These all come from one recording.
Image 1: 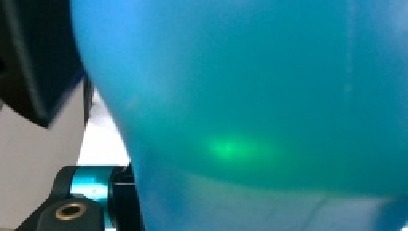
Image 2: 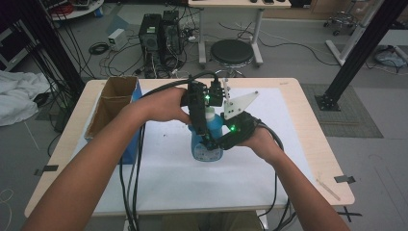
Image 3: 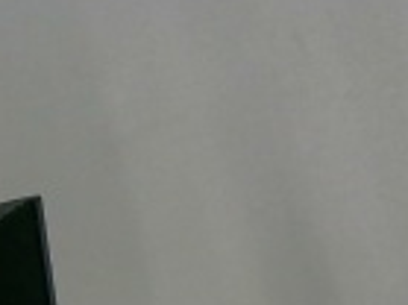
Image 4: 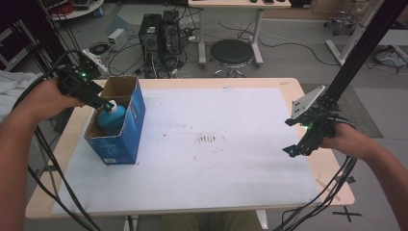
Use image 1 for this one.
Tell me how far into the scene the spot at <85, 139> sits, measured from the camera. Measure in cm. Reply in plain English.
Depth: 34.0 cm.
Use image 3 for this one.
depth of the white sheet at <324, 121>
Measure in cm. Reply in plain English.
Estimated at 26.7 cm.
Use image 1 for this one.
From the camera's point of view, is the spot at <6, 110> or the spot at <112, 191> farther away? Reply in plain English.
the spot at <6, 110>
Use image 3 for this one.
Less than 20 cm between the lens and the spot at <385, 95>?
No.
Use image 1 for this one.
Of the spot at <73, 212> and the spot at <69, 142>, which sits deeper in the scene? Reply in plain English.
the spot at <69, 142>
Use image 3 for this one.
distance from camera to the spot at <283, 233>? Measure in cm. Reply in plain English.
About 25.9 cm.
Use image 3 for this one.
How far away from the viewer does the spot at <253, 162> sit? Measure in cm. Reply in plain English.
Around 26.7 cm.
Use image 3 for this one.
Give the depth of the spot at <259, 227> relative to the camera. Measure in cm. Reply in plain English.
The depth is 26.0 cm.
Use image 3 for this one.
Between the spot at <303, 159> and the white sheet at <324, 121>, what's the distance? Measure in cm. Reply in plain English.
That's roughly 1.9 cm.
